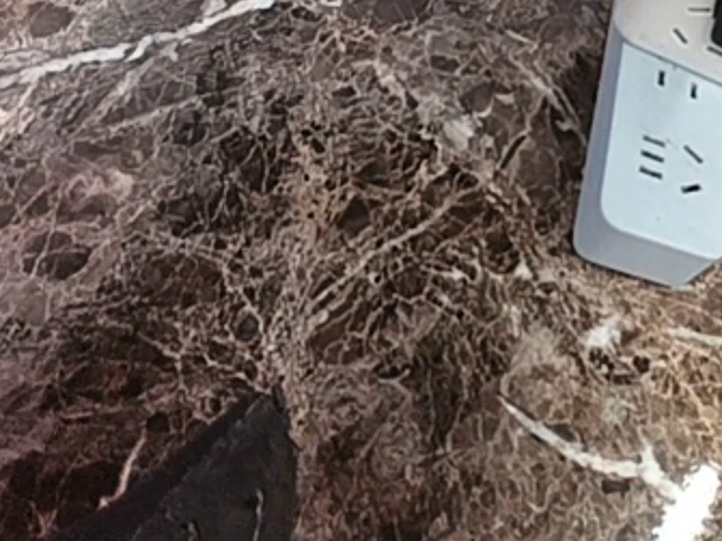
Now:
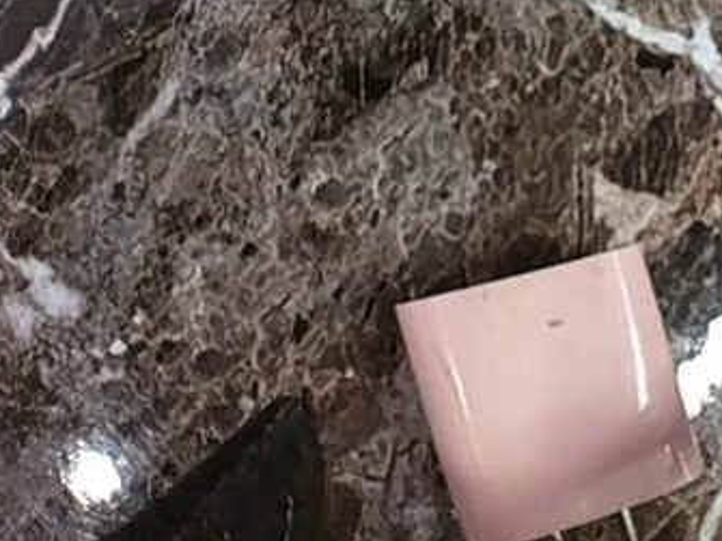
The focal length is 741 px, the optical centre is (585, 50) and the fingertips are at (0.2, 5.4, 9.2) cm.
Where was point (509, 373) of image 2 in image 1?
out of view
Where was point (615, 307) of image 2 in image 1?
out of view
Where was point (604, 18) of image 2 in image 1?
[573, 459]
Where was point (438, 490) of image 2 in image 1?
out of view
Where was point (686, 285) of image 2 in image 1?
out of view
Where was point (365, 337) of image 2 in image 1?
out of view
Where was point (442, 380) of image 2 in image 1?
out of view
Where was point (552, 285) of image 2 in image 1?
out of view
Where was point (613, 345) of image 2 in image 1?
out of view
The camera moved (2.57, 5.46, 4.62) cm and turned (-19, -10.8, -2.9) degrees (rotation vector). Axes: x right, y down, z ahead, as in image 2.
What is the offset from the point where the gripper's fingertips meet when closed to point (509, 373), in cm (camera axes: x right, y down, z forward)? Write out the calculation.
Match in image 1: out of view, so can't triangulate
Depth by eye ≈ 10.4 cm
Right of the camera ≈ -1.1 cm
Down from the camera ≈ 4.9 cm
From the fingertips = (right, down, depth) - fingertips = (-1.1, 4.9, 10.4) - (0.2, 5.4, 9.2) = (-1.3, -0.5, 1.2) cm
If I closed now, would that point be between the fingertips? maybe
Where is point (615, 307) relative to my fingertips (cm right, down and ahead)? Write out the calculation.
Match in image 1: out of view, so can't triangulate
Depth by eye ≈ 11.2 cm
Right of the camera ≈ 0.5 cm
Down from the camera ≈ 4.1 cm
From the fingertips = (right, down, depth) - fingertips = (0.5, 4.1, 11.2) - (0.2, 5.4, 9.2) = (0.3, -1.3, 2.0) cm
If I closed now, would that point be between the fingertips? no
